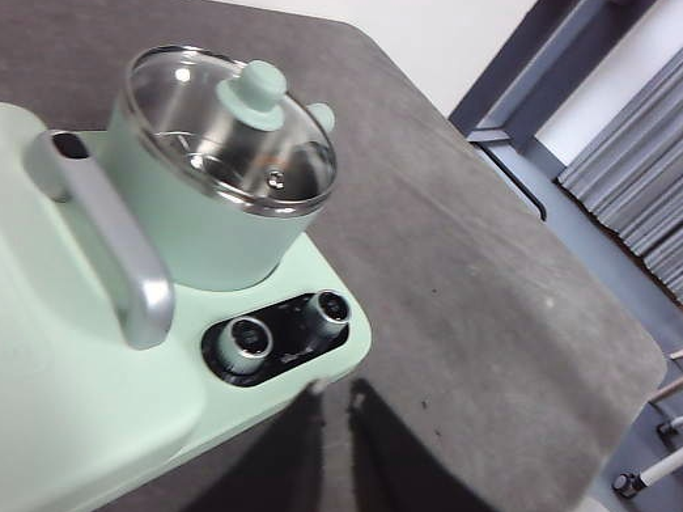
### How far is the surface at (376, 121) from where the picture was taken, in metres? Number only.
0.882

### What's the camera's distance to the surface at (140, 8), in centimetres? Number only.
73.3

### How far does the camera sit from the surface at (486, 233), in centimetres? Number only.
82.5

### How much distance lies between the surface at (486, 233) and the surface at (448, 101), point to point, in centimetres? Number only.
89.0

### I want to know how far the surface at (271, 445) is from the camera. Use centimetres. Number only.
9.3

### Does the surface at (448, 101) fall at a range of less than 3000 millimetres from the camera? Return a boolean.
true

